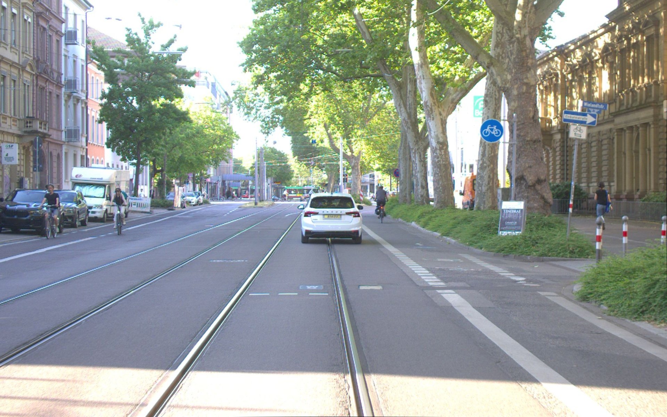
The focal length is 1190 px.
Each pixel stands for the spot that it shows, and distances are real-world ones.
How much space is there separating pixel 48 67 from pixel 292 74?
1449cm

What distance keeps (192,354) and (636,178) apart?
50830 mm

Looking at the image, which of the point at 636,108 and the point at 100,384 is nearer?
the point at 100,384

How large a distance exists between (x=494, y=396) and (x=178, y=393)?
7.82 ft

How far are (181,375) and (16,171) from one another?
5757 cm

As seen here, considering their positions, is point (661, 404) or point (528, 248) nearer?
point (661, 404)

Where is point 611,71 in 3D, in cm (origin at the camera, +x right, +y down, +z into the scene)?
(1572, -738, 6680)

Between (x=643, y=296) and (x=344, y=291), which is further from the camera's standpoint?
(x=344, y=291)

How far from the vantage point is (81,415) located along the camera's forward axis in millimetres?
7974

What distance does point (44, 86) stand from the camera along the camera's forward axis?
234 ft

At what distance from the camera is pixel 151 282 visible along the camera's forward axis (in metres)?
19.0

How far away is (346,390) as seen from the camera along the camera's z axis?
899cm

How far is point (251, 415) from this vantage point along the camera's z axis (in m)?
8.02

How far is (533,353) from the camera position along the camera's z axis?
11.4 meters

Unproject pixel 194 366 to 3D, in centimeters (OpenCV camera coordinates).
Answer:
(-118, 139, 1024)

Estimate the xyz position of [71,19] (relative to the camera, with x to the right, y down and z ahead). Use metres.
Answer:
(-17.45, -12.32, 79.80)

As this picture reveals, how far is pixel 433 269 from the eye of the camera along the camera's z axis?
21991 mm

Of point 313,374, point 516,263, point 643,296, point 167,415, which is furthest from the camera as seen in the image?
point 516,263

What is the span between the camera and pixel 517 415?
811cm

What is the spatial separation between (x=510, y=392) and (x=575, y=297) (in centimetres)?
829

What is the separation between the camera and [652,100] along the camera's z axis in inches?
2176

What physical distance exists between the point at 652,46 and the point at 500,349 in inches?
1843

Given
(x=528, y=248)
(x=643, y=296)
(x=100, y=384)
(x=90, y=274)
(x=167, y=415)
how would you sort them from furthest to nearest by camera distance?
(x=528, y=248) > (x=90, y=274) > (x=643, y=296) > (x=100, y=384) > (x=167, y=415)
